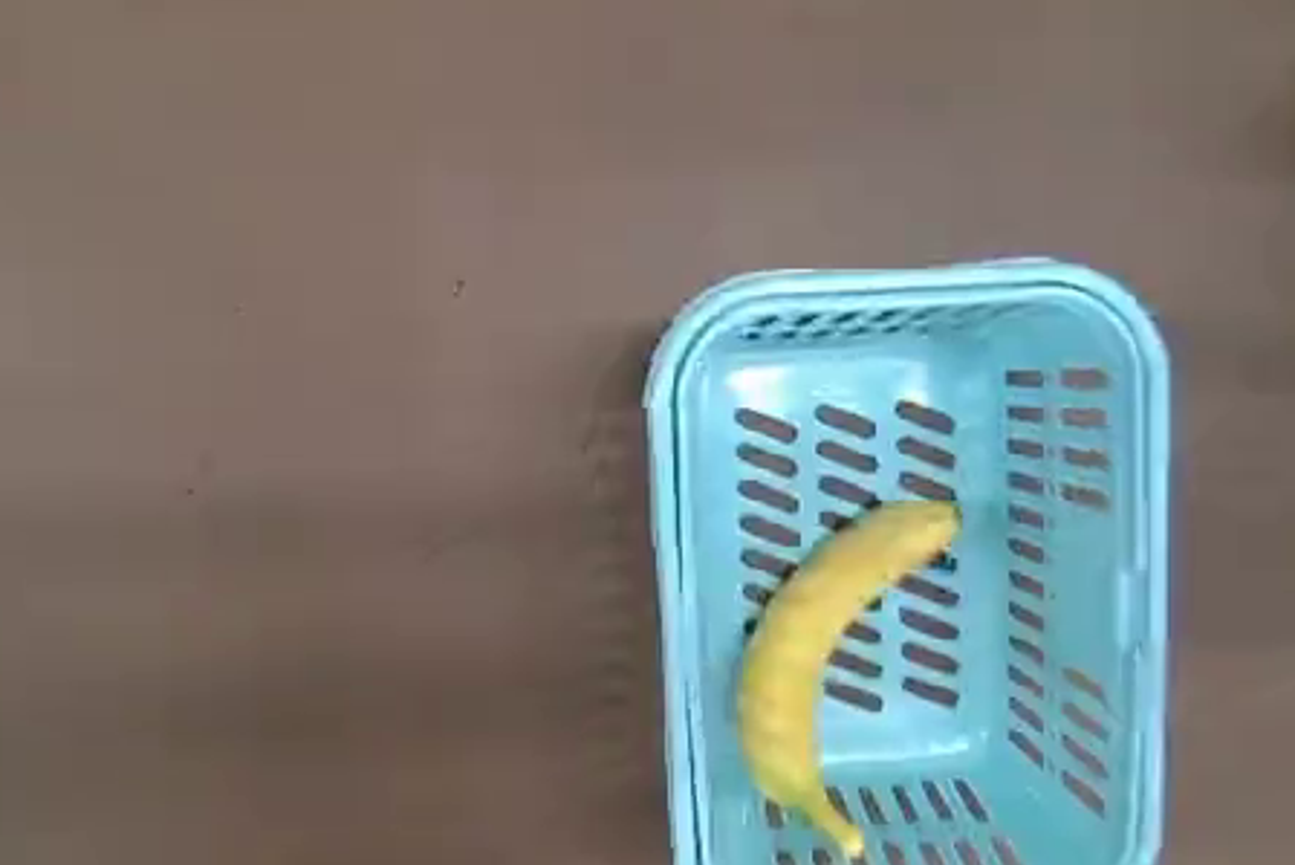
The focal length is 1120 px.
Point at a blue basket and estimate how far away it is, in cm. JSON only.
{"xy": [992, 698], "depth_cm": 59.3}
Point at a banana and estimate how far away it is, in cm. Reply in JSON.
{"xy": [894, 539], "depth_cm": 56.7}
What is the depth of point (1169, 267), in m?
0.574
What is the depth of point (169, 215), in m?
0.557
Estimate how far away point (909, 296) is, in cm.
42.3
